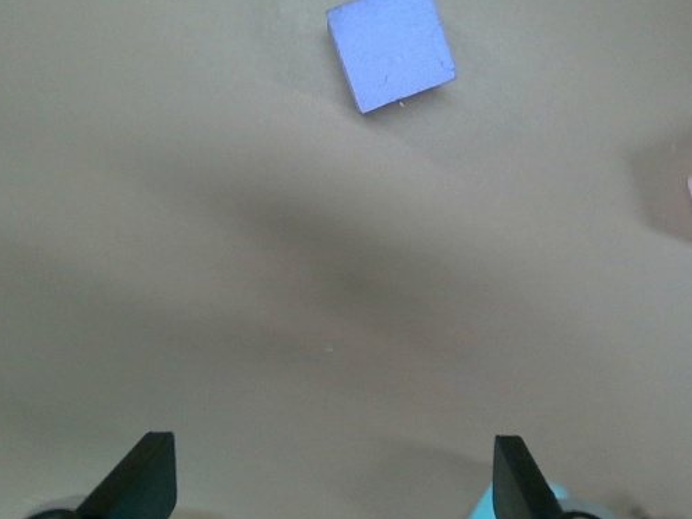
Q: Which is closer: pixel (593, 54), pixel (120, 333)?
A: Pixel (593, 54).
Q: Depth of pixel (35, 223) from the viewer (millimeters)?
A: 387 millimeters.
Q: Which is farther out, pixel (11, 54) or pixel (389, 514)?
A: Pixel (389, 514).
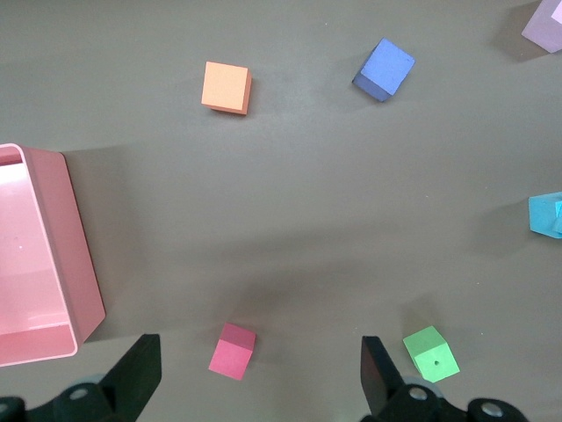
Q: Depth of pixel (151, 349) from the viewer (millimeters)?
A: 140 millimeters.
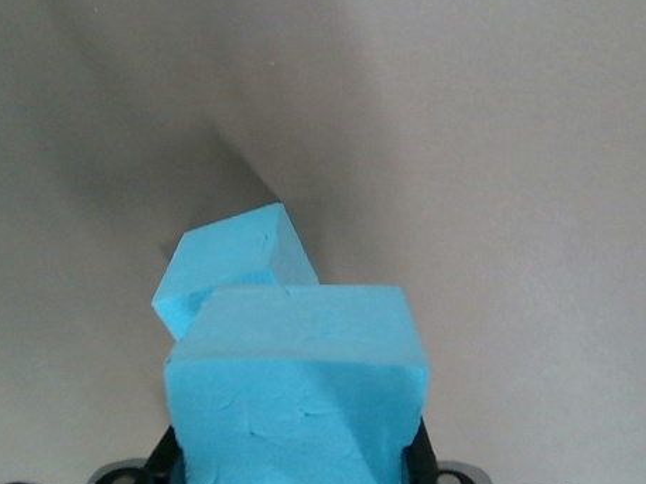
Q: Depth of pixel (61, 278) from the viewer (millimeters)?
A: 323 millimeters.
